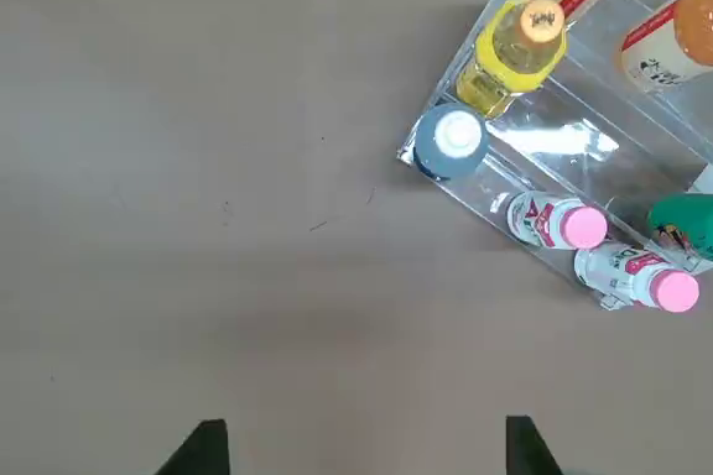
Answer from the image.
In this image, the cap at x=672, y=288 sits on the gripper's right.
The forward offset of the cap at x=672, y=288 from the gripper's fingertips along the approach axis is two hundred ninety-two millimetres.
